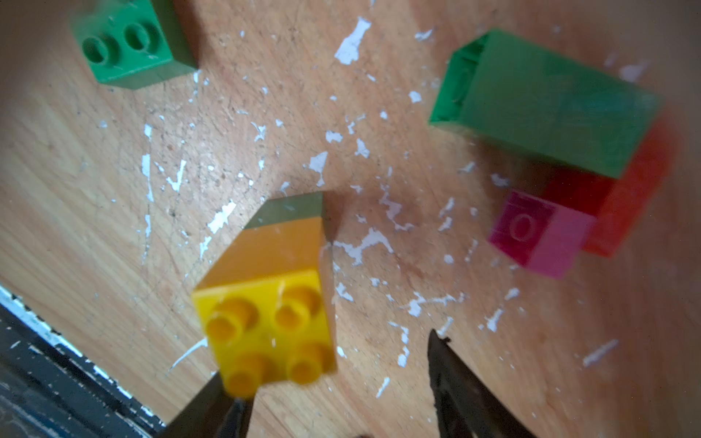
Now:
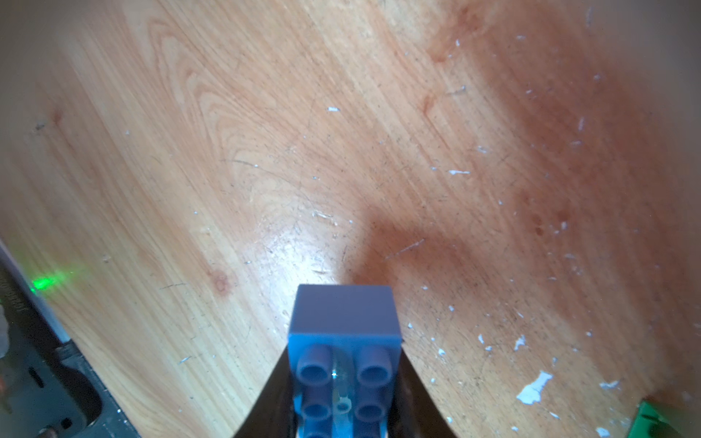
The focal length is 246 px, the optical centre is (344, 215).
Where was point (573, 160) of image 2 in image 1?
out of view
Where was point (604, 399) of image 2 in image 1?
[418, 54]
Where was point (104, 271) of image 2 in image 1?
out of view
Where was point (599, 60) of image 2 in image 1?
out of view
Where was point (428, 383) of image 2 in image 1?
[237, 37]
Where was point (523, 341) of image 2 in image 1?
out of view
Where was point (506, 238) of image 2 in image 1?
out of view
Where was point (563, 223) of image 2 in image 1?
out of view
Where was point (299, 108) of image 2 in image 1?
out of view
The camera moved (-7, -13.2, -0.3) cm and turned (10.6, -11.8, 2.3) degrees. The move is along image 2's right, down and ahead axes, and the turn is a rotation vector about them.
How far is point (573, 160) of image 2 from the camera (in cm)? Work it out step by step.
Same point in image 1: out of view, so can't triangulate
Depth ~ 10.7 cm
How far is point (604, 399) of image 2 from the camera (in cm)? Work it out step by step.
Same point in image 1: (418, 54)
Lens distortion: small, but non-square pixels can throw off triangulation
Depth ~ 11.8 cm
